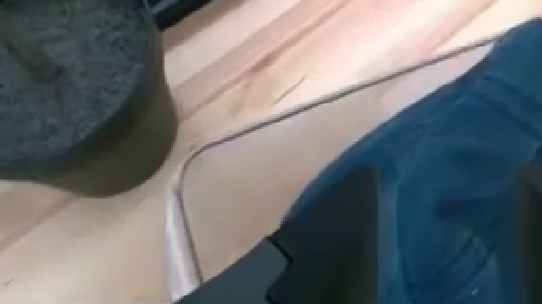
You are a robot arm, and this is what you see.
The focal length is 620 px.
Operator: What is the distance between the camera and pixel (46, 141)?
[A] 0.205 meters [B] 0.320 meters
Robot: [B]
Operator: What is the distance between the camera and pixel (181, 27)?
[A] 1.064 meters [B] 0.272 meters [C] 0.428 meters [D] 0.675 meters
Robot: [C]
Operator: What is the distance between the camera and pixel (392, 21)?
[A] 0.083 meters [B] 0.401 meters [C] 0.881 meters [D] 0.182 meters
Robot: [B]
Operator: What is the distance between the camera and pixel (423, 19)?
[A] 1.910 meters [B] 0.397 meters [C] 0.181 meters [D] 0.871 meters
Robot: [B]
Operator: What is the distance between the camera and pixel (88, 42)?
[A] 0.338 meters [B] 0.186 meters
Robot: [A]
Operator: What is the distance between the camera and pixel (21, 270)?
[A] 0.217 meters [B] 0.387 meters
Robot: [B]
